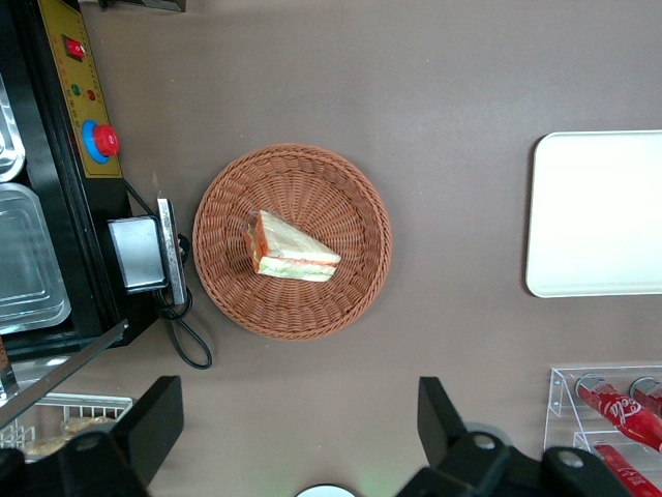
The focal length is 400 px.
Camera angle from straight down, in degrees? Roughly 11 degrees.
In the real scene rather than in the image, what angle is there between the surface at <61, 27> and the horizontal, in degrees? Roughly 87 degrees.
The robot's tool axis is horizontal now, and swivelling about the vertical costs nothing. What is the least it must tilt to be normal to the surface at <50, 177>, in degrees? Roughly 89 degrees.
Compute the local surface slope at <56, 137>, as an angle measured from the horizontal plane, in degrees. Roughly 25 degrees.
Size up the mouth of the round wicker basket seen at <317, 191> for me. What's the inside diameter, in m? Roughly 0.274 m.
